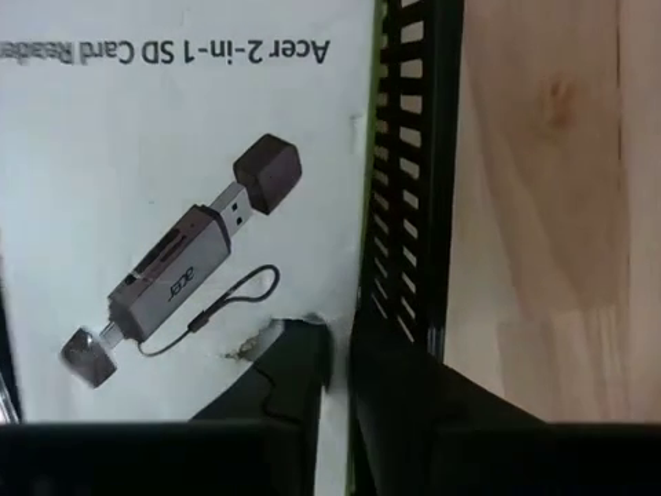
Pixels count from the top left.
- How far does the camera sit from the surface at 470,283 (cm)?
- 15.2 centimeters.
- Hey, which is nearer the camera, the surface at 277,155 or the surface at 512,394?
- The surface at 277,155.
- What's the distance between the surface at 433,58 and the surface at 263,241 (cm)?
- 4.8 centimeters.
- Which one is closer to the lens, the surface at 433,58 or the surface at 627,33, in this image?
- The surface at 433,58.
